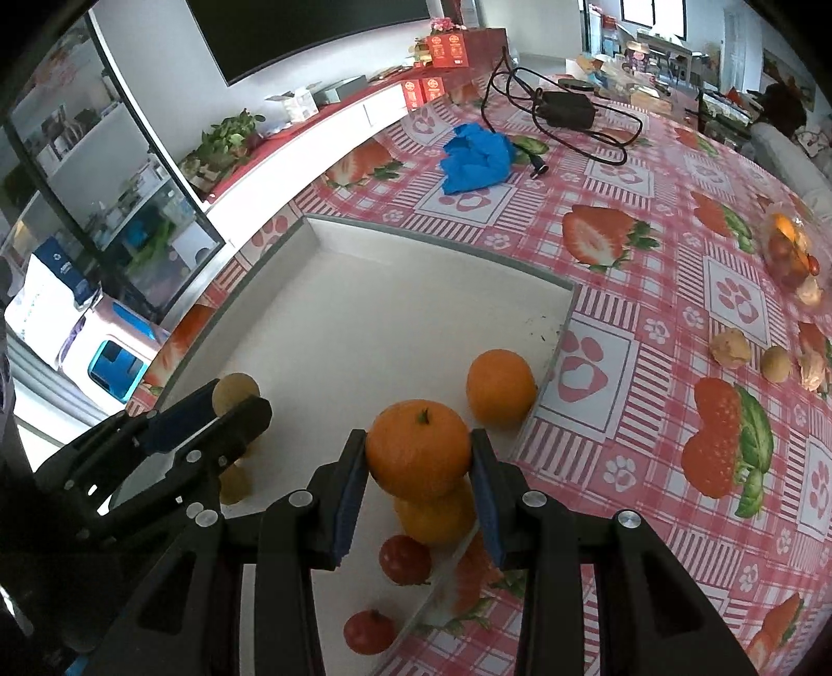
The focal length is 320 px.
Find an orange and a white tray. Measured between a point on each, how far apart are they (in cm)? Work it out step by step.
Orange: pixel (501, 388), depth: about 13.1 cm
White tray: pixel (353, 320), depth: about 20.4 cm
Gap in the image plane: about 8.4 cm
Depth gap = 20.4 - 13.1 = 7.3 cm
Straight-line distance = sqrt(gap in the image plane^2 + depth gap^2) = sqrt(8.4^2 + 7.3^2) = 11.1 cm
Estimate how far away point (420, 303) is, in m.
0.20
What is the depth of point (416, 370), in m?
0.18
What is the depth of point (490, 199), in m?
0.25
